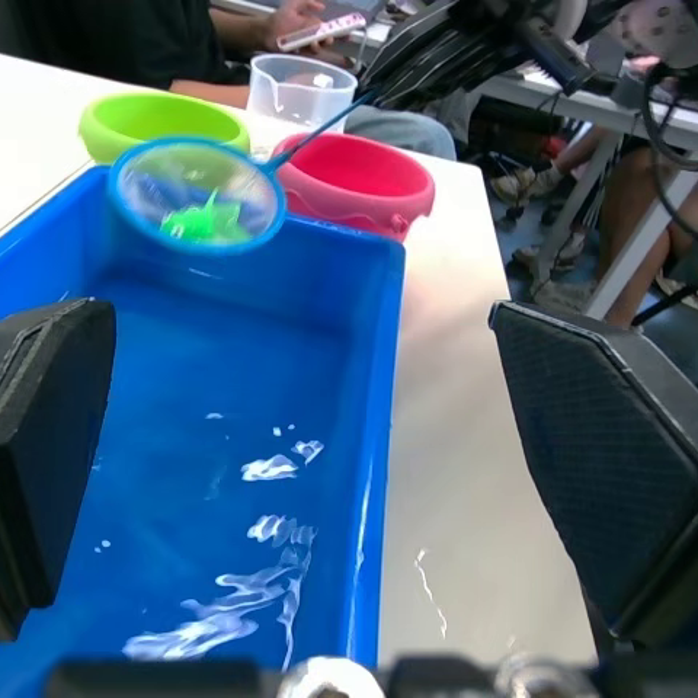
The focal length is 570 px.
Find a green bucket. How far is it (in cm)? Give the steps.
Position in the image: (109, 137)
Opposite edges: (80, 131), (236, 118)
Apparent size = √((236 - 80)² + (131 - 118)²) = 157 px
Physical size ≈ 9.7 cm
Distance = focal length · physical size / apparent size = 570 · 9.7 / 157 = 35.2 cm
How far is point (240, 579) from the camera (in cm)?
21.8
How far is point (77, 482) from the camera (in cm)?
7.7
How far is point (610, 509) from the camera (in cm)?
6.8
